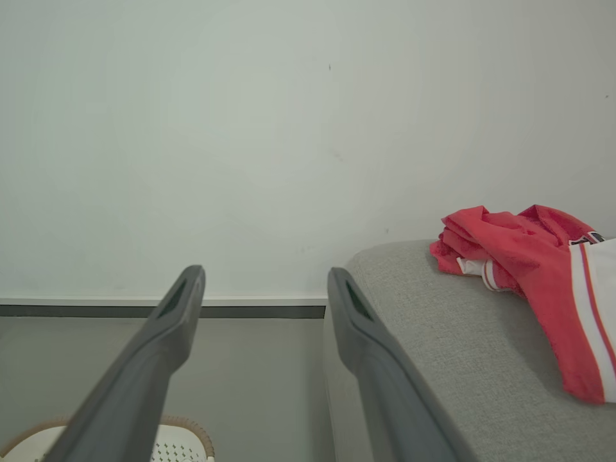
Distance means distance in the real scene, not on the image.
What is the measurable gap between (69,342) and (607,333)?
995 millimetres

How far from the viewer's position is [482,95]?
26.03 inches

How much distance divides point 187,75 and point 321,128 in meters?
0.283

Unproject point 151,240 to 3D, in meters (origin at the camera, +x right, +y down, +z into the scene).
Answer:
(-0.390, 0.023, 0.735)

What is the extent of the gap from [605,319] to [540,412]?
0.086 m

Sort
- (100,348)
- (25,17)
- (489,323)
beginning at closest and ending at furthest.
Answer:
(489,323), (25,17), (100,348)

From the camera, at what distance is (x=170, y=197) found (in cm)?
69.6

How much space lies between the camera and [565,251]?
315 millimetres

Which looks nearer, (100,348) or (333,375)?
(333,375)

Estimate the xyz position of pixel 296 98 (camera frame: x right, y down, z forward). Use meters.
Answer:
(-0.026, -0.262, 0.639)

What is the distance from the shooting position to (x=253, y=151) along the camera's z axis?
671 mm

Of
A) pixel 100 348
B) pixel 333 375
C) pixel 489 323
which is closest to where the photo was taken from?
pixel 489 323

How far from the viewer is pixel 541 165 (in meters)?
0.725

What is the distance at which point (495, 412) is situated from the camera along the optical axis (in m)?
0.238

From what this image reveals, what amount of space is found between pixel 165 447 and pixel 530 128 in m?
0.891

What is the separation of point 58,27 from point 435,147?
778 millimetres

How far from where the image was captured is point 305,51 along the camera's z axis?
1.994 feet

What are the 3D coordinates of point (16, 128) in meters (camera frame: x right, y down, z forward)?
(-0.635, -0.228, 0.608)

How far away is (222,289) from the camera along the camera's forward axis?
804 mm

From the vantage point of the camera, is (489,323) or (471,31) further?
(471,31)

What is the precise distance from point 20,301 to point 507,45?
51.46 inches

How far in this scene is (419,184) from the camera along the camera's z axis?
0.727 m

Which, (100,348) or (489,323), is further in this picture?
(100,348)
